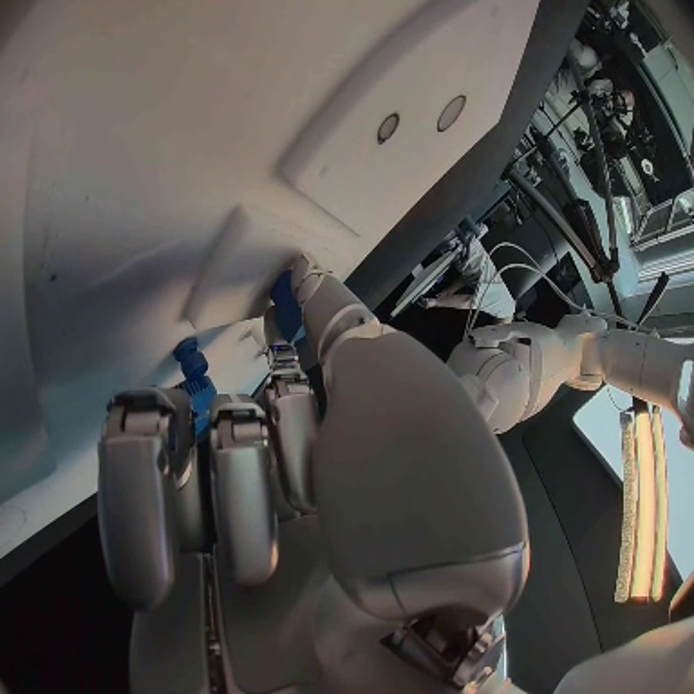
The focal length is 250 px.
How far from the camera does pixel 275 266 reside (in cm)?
11.7

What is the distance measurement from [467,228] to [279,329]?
4.223ft

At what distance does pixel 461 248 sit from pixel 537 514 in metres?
1.652

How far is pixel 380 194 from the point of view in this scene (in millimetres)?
140

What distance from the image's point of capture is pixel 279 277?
0.127 metres

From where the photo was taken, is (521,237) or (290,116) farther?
(521,237)

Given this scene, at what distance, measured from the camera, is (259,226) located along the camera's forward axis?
0.287 ft

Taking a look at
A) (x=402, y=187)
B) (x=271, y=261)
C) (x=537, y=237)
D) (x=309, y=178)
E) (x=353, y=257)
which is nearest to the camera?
(x=309, y=178)

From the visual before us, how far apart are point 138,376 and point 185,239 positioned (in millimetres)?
69

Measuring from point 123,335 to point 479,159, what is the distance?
0.361 meters

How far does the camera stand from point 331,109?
71 millimetres

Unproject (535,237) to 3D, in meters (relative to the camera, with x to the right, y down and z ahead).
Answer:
(0.998, -0.478, 1.029)

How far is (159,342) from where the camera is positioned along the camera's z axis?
0.092m

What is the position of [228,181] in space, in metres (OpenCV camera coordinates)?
(-0.036, -0.042, 0.065)

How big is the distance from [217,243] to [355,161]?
6.4 cm

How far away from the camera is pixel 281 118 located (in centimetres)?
6.1

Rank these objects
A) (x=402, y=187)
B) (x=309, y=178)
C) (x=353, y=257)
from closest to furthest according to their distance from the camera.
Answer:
(x=309, y=178)
(x=402, y=187)
(x=353, y=257)

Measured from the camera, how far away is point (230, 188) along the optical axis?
2.65 inches

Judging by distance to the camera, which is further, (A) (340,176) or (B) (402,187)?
(B) (402,187)

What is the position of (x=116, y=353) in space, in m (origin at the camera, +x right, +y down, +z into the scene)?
(-0.091, 0.000, 0.070)

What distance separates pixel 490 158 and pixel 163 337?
0.395 m

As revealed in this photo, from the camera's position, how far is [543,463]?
5.328 ft
